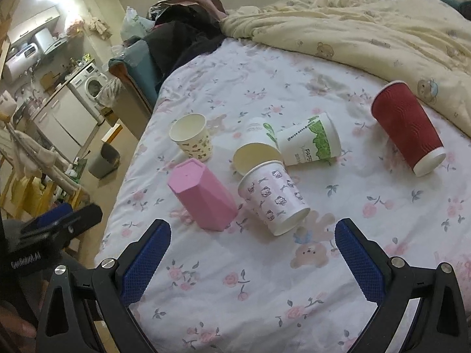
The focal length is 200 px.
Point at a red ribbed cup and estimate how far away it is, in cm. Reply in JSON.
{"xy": [395, 108], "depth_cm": 22.5}
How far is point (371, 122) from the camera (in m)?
0.303
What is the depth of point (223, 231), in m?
0.267
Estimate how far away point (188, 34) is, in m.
0.855
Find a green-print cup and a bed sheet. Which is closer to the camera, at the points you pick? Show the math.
Green-print cup: at (312, 140), depth ≈ 25.7 cm
Bed sheet: at (221, 294), depth ≈ 20.6 cm
Compare the depths: 20.6 < 25.7
Closer: bed sheet
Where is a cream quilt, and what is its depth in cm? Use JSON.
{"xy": [380, 27], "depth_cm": 40.3}
